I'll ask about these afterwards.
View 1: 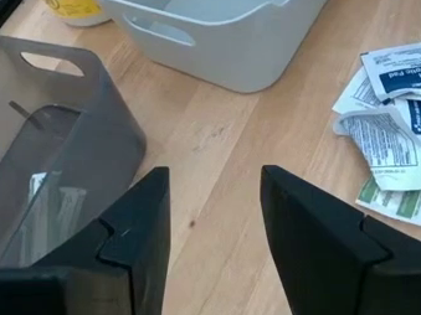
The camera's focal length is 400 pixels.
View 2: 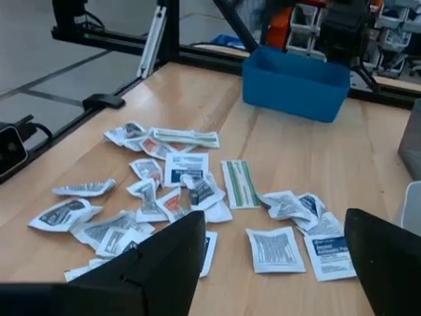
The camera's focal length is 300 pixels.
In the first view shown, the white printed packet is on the right.
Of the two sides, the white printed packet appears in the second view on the left.
